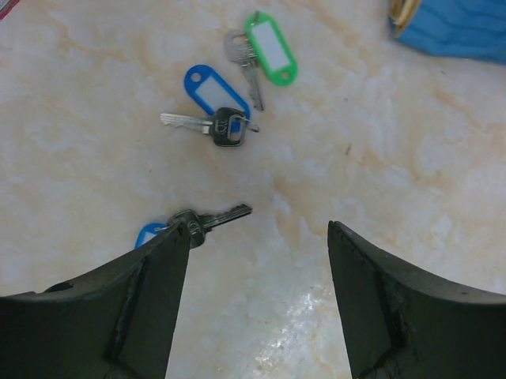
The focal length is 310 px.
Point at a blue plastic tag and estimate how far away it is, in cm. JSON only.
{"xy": [206, 87], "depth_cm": 19.2}
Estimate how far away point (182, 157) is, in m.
0.193
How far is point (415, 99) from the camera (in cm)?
21.6
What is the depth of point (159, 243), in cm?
11.2
